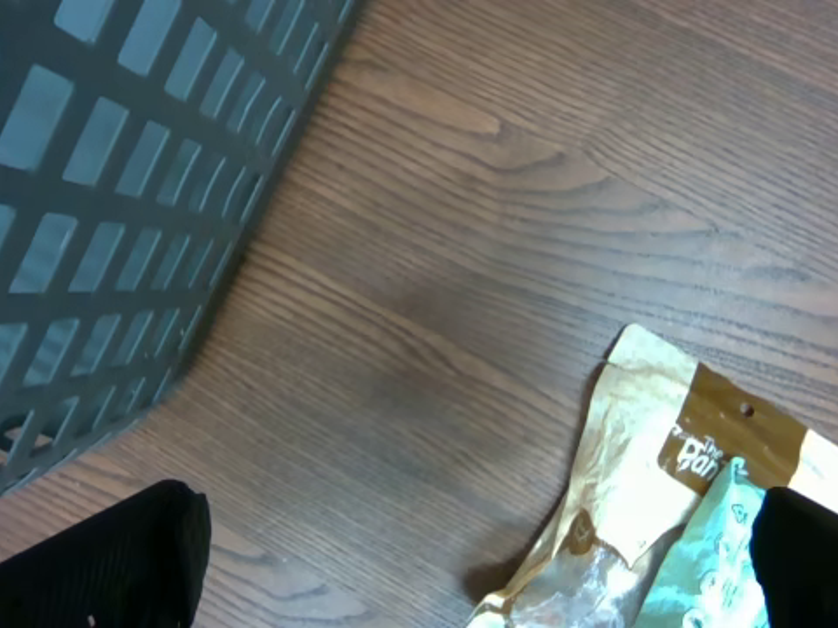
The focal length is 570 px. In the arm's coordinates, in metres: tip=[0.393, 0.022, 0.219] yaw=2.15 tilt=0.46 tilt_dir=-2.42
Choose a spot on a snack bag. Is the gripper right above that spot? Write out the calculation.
Snack bag: at (674, 421)
Where the gripper would land: (495, 376)
Gap right in the picture ≈ 0.098 m
Gap up in the picture ≈ -0.022 m
Picture right, in the arm's axes = (cos(yaw), sin(yaw)) = (cos(2.15), sin(2.15)) = (-0.547, 0.837)
Picture up, in the arm's axes = (-sin(yaw), cos(yaw)) = (-0.837, -0.547)
Move = gap right * picture right + gap up * picture up = 0.098 * (-0.547, 0.837) + (-0.022) * (-0.837, -0.547) = (-0.035, 0.094) m
New position = tip + move = (0.393, 0.022) + (-0.035, 0.094) = (0.358, 0.116) m
Length of the move = sqrt((-0.035)^2 + 0.094^2) = 0.100 m
Lined up (within 0.02 m)? 0.100 >= 0.02, so no
